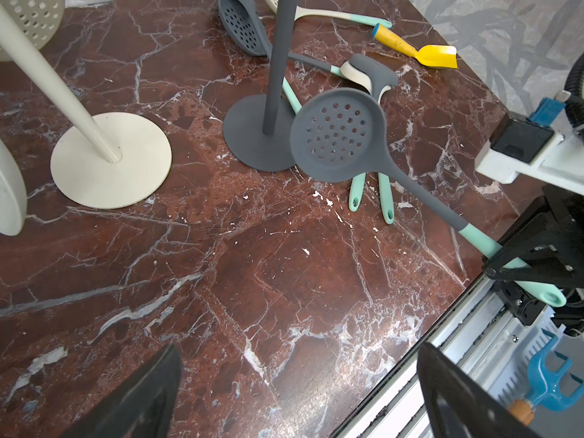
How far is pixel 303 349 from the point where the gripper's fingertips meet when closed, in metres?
0.233

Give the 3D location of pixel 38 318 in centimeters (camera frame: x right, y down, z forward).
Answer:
(-26.8, 9.9, 27.1)

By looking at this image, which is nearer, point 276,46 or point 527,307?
point 276,46

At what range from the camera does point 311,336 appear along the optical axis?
1.022 ft

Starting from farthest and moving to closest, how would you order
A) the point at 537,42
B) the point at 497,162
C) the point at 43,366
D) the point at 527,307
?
the point at 537,42, the point at 527,307, the point at 43,366, the point at 497,162

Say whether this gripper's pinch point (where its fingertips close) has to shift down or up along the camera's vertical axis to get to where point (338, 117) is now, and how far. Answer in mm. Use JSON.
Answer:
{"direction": "up", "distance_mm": 143}

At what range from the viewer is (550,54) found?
1.624ft

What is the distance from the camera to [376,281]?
0.351 metres

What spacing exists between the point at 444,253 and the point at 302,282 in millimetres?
240

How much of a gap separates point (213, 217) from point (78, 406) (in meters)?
0.223

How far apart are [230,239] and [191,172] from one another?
11.0cm

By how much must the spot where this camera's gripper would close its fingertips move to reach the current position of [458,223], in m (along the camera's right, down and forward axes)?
(0.167, -0.046, 0.150)

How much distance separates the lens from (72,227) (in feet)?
1.004

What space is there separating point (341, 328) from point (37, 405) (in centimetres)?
32.1

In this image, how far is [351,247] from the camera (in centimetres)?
36.2

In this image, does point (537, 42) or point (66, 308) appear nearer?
point (66, 308)

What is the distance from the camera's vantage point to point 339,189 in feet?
1.285

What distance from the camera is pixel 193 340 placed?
28.9 centimetres

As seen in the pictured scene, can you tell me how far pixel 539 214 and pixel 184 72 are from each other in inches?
19.65

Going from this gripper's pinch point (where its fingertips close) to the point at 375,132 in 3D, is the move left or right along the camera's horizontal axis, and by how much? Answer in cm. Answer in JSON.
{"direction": "right", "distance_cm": 7.9}

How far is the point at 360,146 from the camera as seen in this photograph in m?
0.249

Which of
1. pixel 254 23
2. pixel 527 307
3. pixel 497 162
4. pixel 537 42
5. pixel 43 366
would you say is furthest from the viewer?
pixel 537 42

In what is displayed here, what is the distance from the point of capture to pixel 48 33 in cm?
26.0

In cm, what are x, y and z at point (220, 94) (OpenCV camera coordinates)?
(-11.8, -19.4, 41.2)

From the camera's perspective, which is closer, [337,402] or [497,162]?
[497,162]

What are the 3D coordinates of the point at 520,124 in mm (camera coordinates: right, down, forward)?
(173, -67, 178)

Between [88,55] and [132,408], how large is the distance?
1.665 feet
